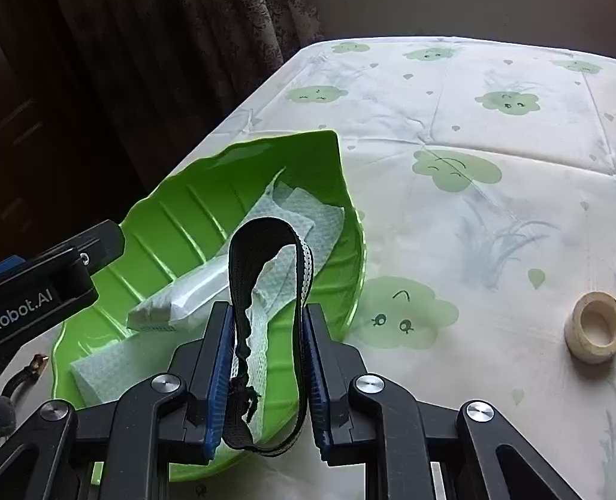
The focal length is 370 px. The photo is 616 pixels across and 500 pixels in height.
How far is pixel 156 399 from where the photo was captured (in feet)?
0.239

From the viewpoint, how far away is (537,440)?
0.130 m

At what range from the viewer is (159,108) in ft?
3.280

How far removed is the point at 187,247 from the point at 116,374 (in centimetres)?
11.2

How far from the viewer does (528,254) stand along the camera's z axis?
19.4cm

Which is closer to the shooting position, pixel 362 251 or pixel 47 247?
pixel 362 251

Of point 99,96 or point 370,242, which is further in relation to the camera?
point 99,96

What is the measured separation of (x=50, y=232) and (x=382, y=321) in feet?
4.207

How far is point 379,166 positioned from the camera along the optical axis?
27.4 centimetres

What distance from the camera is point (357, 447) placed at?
7.1 cm

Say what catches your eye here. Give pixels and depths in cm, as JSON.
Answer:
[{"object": "glossy lime-green leaf-shaped plastic tray", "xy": [198, 219], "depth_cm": 26.1}]

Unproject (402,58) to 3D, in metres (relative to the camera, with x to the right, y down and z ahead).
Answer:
(0.120, -0.226, 0.393)

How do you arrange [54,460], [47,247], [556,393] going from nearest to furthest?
[54,460]
[556,393]
[47,247]

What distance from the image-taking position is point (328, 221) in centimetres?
23.0

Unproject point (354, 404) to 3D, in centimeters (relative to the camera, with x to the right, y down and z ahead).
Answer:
(1.1, 3.6, 8.0)

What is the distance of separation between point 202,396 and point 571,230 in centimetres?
23.1

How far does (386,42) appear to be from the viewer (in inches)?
17.43

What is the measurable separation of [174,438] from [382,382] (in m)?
0.049
